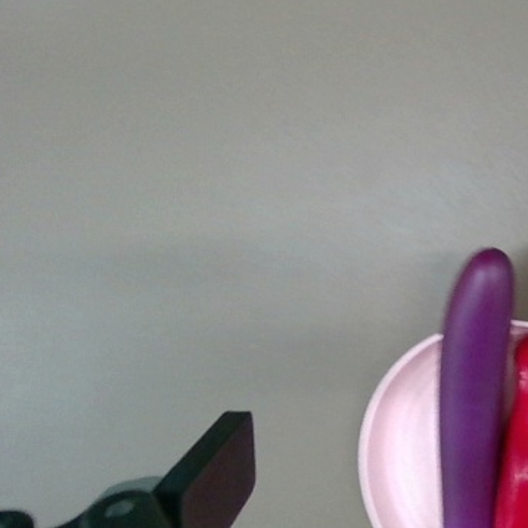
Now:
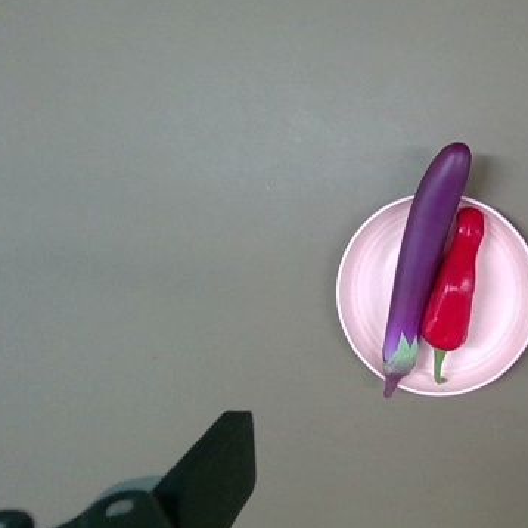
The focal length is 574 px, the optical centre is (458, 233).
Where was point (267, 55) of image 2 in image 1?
[219, 170]
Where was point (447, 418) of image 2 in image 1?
out of view
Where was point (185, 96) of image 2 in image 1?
[135, 247]
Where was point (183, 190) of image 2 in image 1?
[157, 369]
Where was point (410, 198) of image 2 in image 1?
[439, 339]
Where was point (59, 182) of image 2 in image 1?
[22, 382]
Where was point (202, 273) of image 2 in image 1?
hidden
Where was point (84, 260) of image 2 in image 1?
[65, 475]
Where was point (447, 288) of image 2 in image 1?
[519, 477]
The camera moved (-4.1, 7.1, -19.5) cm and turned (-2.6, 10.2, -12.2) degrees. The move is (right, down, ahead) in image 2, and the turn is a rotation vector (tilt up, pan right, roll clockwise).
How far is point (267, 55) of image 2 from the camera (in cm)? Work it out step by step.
In image 1: (219, 170)
Lens distortion: small
Without the rotation = (219, 170) rotated by (2.6, -10.2, 12.2) degrees = (111, 70)
Disparity in x = 111 - 267 = -156 px
Pixels from centre = 111 - 458 = -347 px
Depth = (focal length × move right - pixels from centre × move ahead) / disparity = (574 × (-4.1) - (-347) × (-19.5)) / (-156) = (-2353.4 - 6766.5) / (-156) = -9119.9 / (-156) = 58.5 cm
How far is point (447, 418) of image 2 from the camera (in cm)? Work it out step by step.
In image 1: out of view, so can't triangulate
Depth by eye ≈ 58.4 cm
